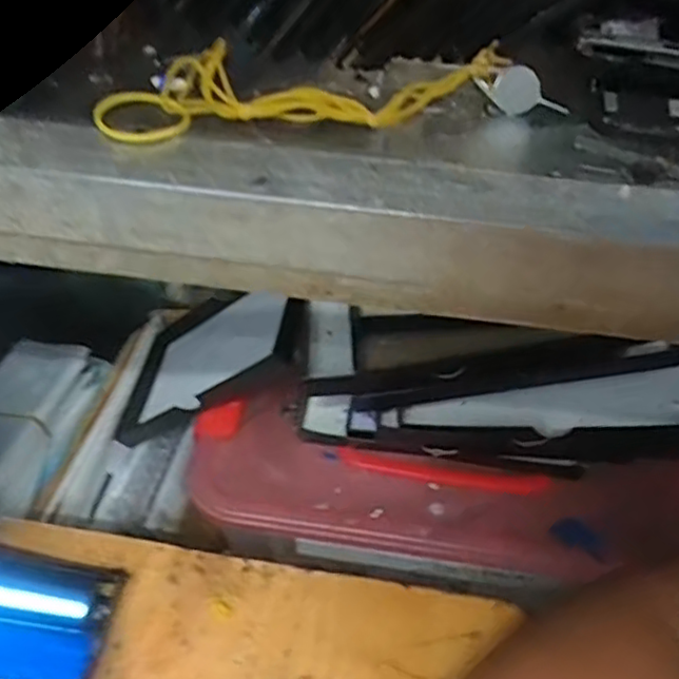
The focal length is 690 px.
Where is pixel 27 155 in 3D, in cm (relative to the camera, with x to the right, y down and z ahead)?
(-9.1, -5.4, 20.1)

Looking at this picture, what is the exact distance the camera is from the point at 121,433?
19.75 inches

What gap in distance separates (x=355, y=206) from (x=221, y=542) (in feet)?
1.070

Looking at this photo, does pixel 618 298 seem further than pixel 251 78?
No

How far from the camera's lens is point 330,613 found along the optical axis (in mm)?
340

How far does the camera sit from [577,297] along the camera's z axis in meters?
0.201

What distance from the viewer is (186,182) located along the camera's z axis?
194mm

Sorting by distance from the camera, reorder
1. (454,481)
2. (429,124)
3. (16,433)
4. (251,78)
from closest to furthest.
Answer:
(429,124), (251,78), (454,481), (16,433)

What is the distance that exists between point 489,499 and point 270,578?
148 mm

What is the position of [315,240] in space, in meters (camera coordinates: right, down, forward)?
(-0.007, -0.029, 0.199)

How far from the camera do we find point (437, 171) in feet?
0.655

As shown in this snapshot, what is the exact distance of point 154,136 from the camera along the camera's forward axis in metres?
0.209

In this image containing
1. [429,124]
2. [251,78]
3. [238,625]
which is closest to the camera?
[429,124]

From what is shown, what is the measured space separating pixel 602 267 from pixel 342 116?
9.1 cm

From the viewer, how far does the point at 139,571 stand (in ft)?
1.159

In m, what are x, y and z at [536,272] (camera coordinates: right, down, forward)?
(0.056, -0.019, 0.195)

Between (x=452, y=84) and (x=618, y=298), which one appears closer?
(x=618, y=298)

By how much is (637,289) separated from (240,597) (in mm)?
247

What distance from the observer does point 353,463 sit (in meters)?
0.435

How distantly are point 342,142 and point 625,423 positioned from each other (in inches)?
10.29

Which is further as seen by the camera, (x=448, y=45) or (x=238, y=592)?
(x=238, y=592)

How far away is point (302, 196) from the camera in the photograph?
7.56 inches

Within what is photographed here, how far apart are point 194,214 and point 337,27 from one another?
0.281 ft
